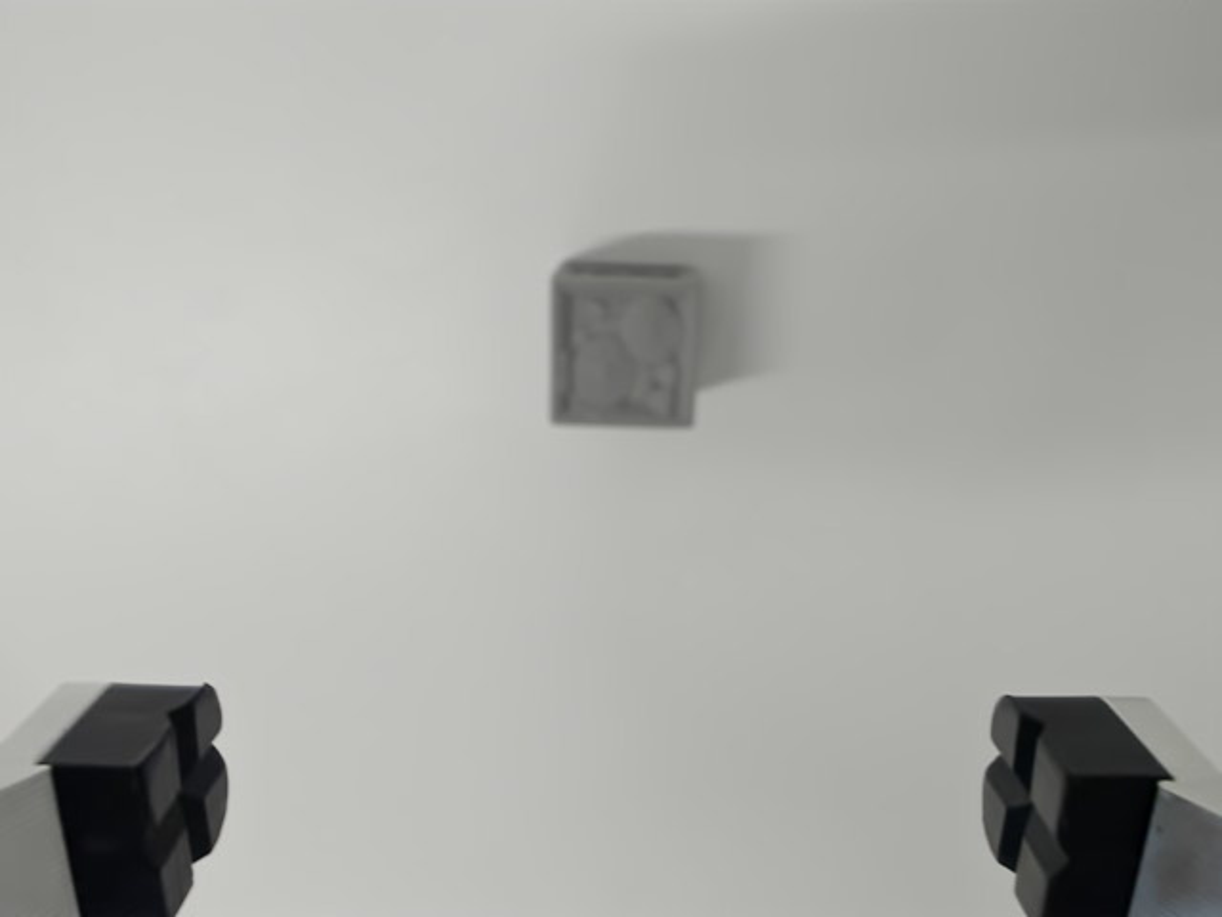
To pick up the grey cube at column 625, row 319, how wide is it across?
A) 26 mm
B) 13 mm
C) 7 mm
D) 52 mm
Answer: D
